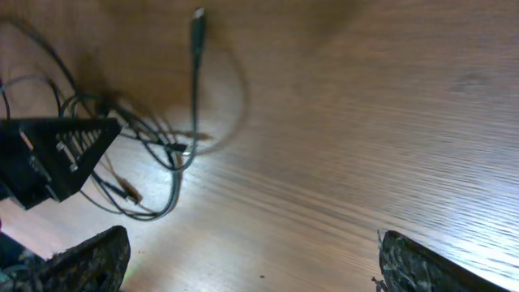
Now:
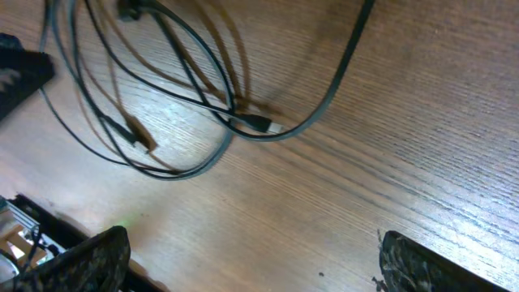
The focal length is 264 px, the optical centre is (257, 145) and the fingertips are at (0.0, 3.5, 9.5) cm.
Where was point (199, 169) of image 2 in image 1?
[167, 208]
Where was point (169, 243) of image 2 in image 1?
[176, 281]
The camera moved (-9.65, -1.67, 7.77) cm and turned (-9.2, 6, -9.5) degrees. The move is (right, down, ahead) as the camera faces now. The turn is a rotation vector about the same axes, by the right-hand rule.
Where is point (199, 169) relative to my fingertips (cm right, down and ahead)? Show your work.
In image 1: (167, 208)
Lens distortion: small
Corrected for the turn = (167, 208) rotated by (9.2, -6, 9.5) degrees = (131, 148)
Shift in x = 131 − 199 = -68 px
Pixels from centre = 131 − 257 = -126 px
Depth = (focal length × move right − pixels from centre × move ahead) / shift = (264 × (-9.65) − (-126) × 7.77) / (-68) = (-2547.6 − (-979.02)) / (-68) = -1568.58 / (-68) = 23.1 cm
Right of the camera = (x − centre x) × depth / focal length = (199 − 257) × 23.1 / 264 = -5.1 cm
Down from the camera = (y − centre y) × depth / focal length = (169 − 145) × 23.1 / 264 = 2.1 cm
Offset = (right, down, depth) − fingertips = (-5.1, 2.1, 23.1) − (0.0, 3.5, 9.5) = (-5.1, -1.4, 13.6) cm
Would the fingertips close on that exact spot? no
